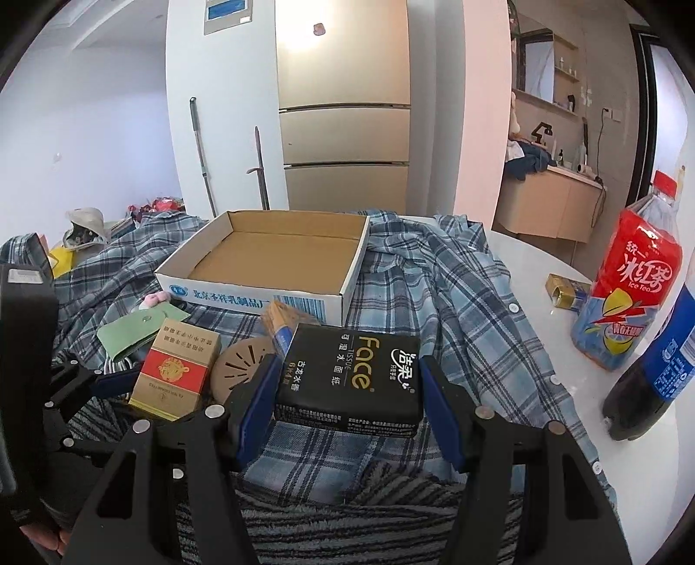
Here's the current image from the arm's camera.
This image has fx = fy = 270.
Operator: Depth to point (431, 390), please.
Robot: around 96 millimeters
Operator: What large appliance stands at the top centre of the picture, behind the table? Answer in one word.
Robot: Refrigerator
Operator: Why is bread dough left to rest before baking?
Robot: So it can rise
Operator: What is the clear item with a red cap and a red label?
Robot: It is a plastic drink bottle.
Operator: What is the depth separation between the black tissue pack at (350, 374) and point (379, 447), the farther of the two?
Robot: around 39 millimeters
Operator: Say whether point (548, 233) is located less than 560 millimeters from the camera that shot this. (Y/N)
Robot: N
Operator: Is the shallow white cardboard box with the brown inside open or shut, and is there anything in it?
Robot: Open and empty
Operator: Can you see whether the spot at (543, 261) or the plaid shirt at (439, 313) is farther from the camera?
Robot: the spot at (543, 261)
